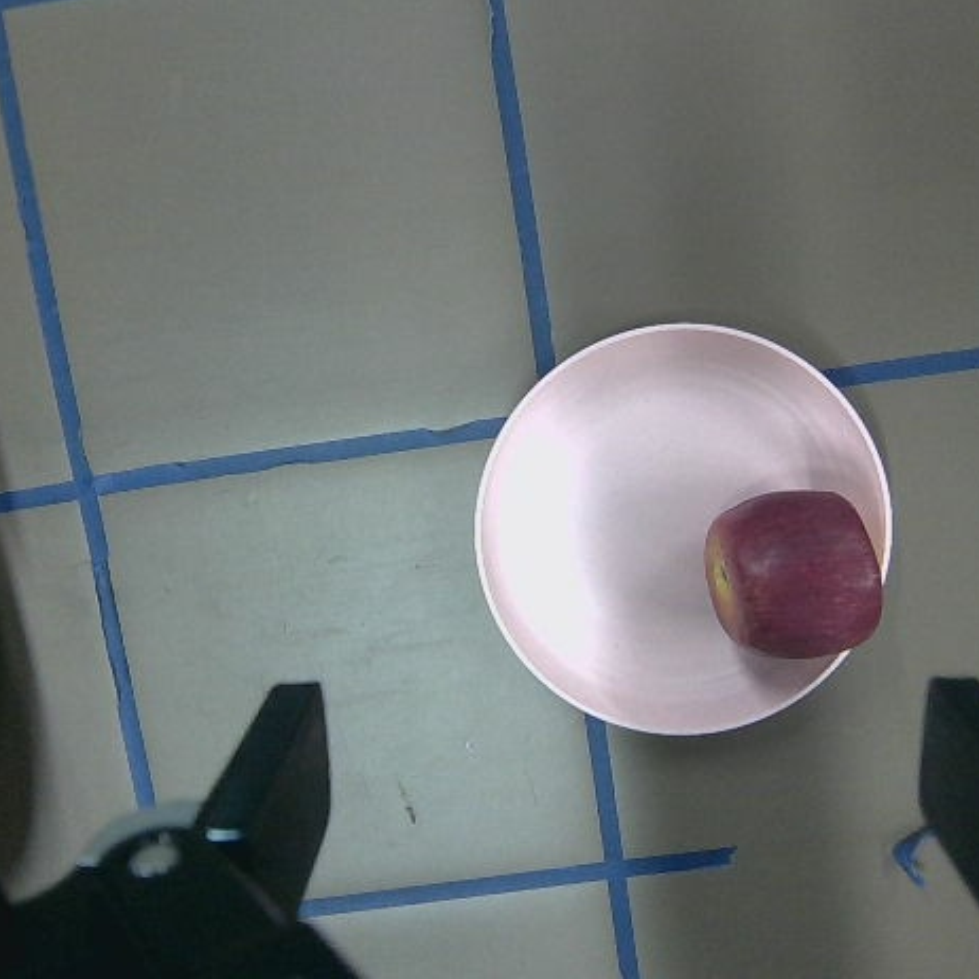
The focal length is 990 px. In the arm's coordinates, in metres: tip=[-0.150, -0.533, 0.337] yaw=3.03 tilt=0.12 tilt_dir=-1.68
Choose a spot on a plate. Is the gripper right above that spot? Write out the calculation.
Plate: pixel (598, 535)
Where the gripper would land: (591, 484)
Gap right in the image ≈ 0.003 m
Gap up in the image ≈ -0.026 m
Image right, in the arm's axes = (cos(yaw), sin(yaw)) = (cos(3.03), sin(3.03)) = (-0.994, 0.111)
Image up, in the arm's axes = (-sin(yaw), cos(yaw)) = (-0.111, -0.994)
Move = gap right × image right + gap up × image up = 0.003 × (-0.994, 0.111) + (-0.026) × (-0.111, -0.994) = (0.000, 0.026) m
Goal = tip + move = (-0.150, -0.533) + (0.000, 0.026) = (-0.150, -0.507) m
Length of the move = √(0.000² + 0.026²) = 0.026 m
Lined up (within 0.02 m)? 0.026 ≥ 0.02, so no
